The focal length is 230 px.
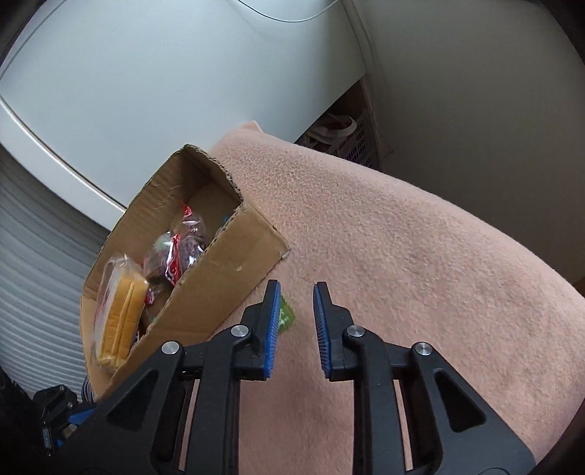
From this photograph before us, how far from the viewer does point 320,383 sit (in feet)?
0.37

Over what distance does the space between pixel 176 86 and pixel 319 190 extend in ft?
0.85

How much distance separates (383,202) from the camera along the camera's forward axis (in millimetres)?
152

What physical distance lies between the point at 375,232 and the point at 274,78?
1.146ft

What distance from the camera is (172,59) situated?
0.21 m

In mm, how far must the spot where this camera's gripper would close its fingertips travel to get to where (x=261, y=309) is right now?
38

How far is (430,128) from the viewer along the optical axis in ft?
1.57

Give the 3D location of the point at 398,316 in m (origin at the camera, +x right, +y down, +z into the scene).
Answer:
(0.061, 0.050, 0.115)

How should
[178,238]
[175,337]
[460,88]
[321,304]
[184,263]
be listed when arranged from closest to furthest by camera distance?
[321,304] → [175,337] → [184,263] → [178,238] → [460,88]

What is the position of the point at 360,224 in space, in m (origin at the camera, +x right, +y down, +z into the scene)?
(0.047, -0.005, 0.153)

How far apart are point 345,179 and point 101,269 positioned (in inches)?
12.00

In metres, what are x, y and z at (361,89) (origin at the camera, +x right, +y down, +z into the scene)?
(0.193, -0.405, 0.532)

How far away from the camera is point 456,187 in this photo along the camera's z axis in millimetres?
565

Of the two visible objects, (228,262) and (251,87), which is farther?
(251,87)

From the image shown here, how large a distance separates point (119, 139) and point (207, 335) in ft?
0.90

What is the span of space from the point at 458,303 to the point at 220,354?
127mm

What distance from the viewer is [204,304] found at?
131 mm

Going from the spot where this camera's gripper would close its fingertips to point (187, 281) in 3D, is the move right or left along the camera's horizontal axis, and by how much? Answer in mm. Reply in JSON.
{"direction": "left", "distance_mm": 59}

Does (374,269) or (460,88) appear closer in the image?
(374,269)

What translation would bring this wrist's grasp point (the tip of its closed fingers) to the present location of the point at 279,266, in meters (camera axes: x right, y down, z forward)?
(-0.012, -0.010, 0.036)

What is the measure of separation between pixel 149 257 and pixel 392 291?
0.21 m

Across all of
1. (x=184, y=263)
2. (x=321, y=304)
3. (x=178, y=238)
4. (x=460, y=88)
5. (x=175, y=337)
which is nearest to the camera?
(x=321, y=304)

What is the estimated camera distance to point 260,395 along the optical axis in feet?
0.40

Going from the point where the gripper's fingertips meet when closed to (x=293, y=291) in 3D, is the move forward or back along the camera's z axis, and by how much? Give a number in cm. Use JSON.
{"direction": "forward", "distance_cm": 2.2}

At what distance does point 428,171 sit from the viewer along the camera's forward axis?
61.9cm

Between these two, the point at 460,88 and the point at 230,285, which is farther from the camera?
the point at 460,88

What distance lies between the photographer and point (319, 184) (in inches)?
7.29
